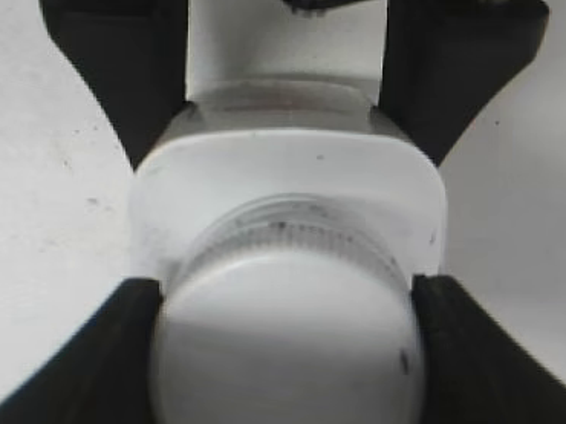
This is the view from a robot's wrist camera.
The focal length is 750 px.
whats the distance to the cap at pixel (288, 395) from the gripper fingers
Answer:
~0.019 meters
